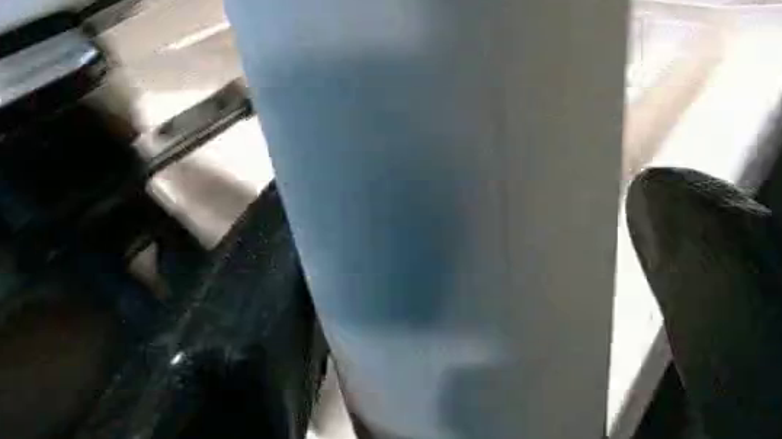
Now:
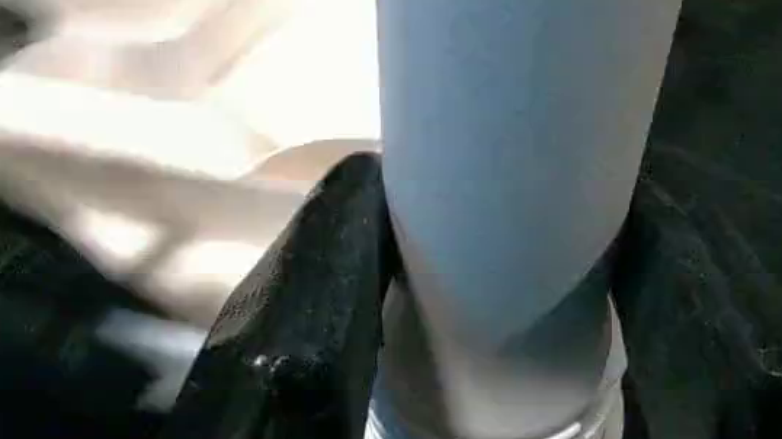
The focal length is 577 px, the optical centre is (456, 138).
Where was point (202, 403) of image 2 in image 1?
on the gripper
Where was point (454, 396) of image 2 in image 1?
out of view
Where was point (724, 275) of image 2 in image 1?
on the gripper
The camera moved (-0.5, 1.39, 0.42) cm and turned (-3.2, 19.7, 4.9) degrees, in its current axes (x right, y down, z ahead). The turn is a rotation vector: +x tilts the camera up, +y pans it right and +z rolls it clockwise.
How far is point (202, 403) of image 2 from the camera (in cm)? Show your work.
Match in image 1: it moves with the camera, so can't triangulate
Depth: about 5.6 cm
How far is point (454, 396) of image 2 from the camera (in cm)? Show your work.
Match in image 1: out of view, so can't triangulate
Depth: about 9.6 cm
